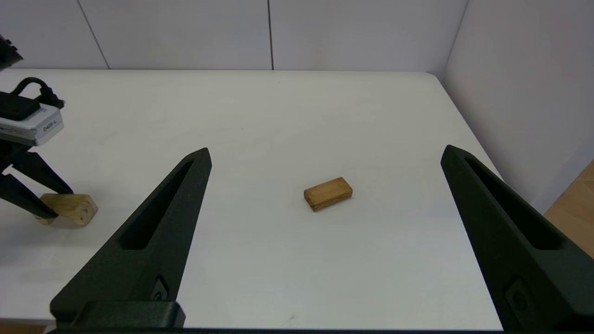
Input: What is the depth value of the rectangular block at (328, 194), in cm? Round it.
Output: Somewhere near 40 centimeters.
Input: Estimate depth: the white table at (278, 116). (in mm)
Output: Close to 583 millimeters.
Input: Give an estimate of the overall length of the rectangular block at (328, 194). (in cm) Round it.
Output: 6 centimeters.
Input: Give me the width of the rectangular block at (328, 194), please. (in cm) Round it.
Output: Best guess: 3 centimeters.
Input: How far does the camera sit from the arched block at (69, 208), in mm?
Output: It's roughly 363 millimeters from the lens.
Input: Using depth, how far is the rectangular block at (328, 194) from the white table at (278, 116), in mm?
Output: roughly 241 millimeters
